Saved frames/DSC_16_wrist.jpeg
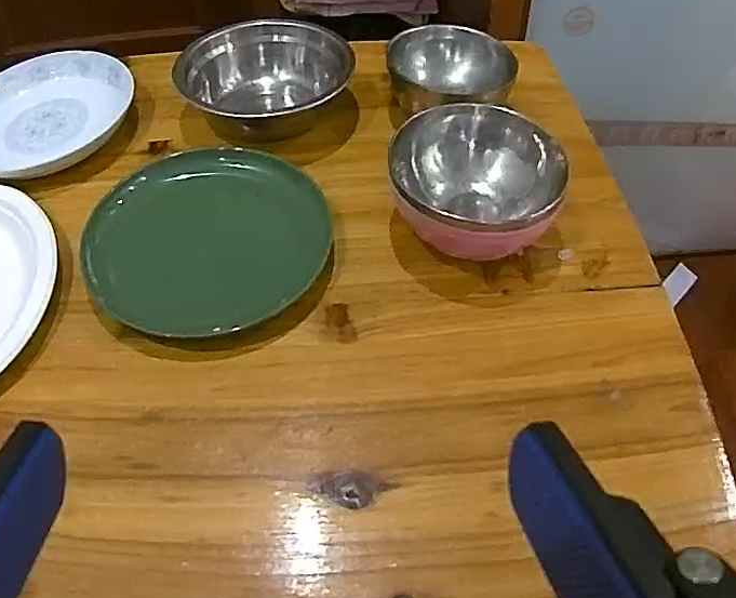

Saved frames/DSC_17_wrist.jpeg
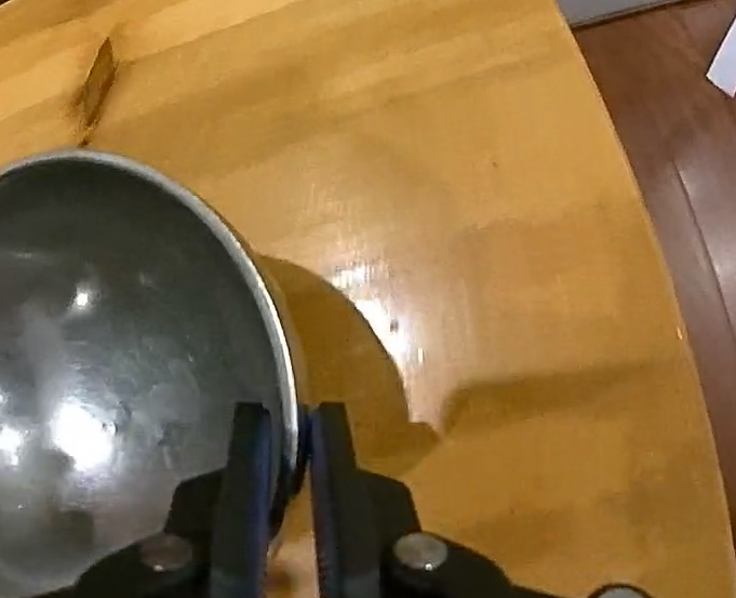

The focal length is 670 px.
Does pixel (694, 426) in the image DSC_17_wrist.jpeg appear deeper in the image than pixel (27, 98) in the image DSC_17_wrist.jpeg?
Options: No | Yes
No
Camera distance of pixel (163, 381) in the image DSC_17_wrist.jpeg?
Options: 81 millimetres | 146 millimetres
146 millimetres
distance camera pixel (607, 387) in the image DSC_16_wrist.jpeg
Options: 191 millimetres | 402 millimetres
402 millimetres
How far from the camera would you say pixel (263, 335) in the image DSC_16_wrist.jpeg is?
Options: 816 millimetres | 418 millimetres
418 millimetres
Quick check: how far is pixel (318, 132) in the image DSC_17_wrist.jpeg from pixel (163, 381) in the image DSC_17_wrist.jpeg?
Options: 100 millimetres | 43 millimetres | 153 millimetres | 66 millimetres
100 millimetres
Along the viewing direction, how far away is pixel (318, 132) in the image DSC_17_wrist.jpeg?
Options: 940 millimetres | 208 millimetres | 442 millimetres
208 millimetres
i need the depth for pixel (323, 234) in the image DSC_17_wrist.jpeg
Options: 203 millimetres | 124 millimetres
203 millimetres
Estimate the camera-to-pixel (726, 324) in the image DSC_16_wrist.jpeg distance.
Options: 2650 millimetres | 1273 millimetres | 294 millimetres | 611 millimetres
1273 millimetres
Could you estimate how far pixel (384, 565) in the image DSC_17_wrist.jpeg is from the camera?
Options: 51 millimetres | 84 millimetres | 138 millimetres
84 millimetres
